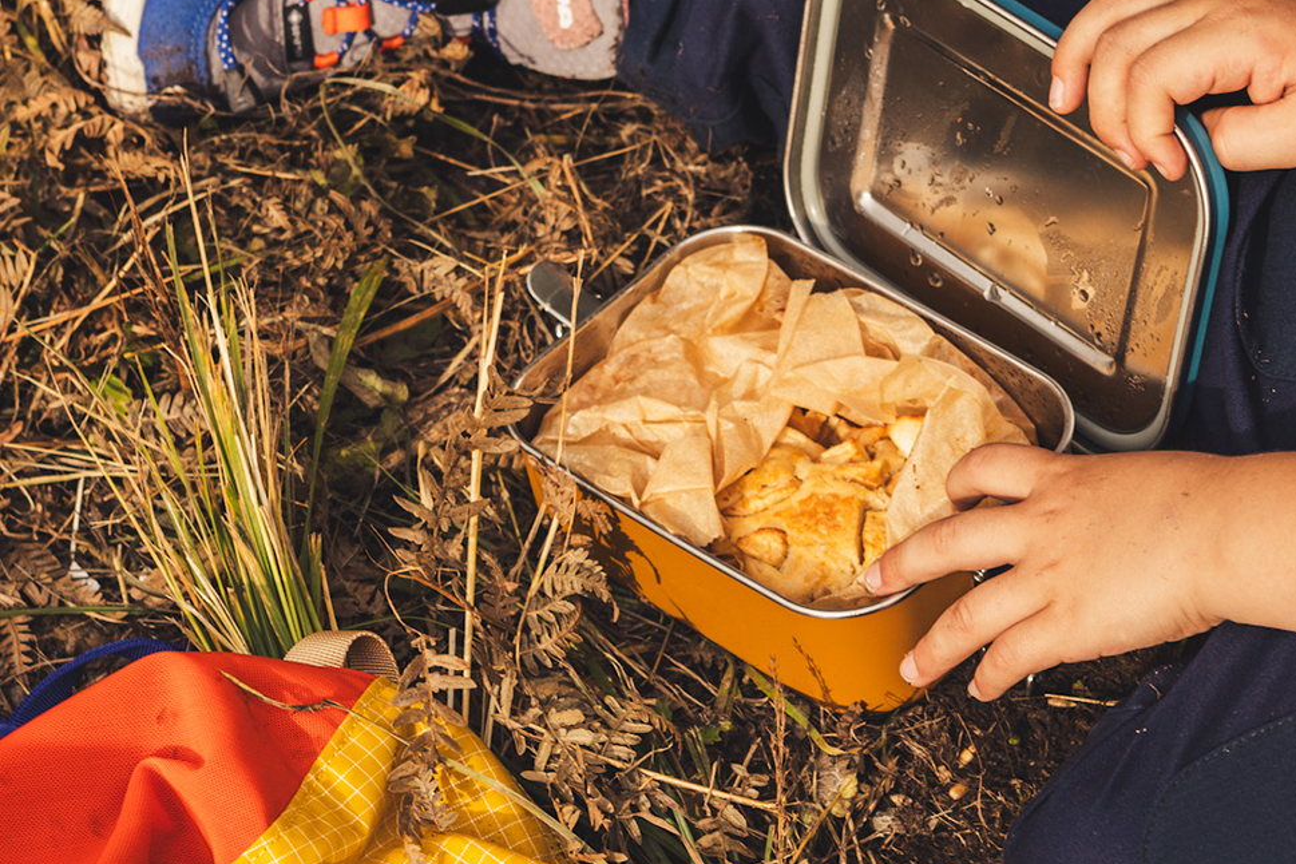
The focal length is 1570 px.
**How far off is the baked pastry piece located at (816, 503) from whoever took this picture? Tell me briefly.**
Somewhere near 45.3 cm.

